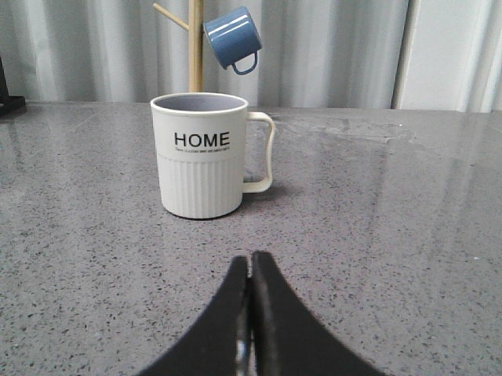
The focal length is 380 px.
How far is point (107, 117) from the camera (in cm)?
63.5
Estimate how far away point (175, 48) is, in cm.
70.2
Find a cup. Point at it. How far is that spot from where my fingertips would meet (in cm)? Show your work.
Where the fingertips would meet: at (256, 284), depth ≈ 11.7 cm
Cup: at (199, 127), depth ≈ 29.1 cm
Ahead = object depth - fingertip depth = 29.1 - 11.7 = 17.4 cm
Right of the fingertips ≈ -4.2 cm
Down from the fingertips ≈ -7.2 cm
Total distance = √(ahead² + right² + down²) = √(17.4² + (-4.2)² + (-7.2)²) = 19.3 cm
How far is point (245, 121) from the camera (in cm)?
31.9
